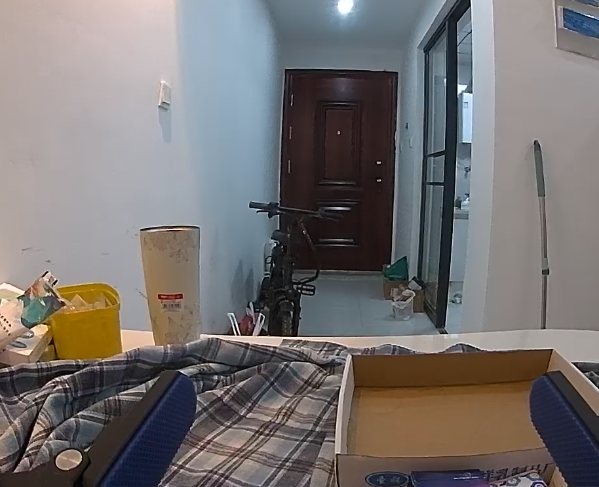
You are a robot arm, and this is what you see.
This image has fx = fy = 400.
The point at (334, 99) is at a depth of 160 inches.
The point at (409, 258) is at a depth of 137 inches.
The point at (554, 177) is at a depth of 56 inches.
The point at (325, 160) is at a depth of 163 inches.
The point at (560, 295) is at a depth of 58 inches.
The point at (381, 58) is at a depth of 155 inches.
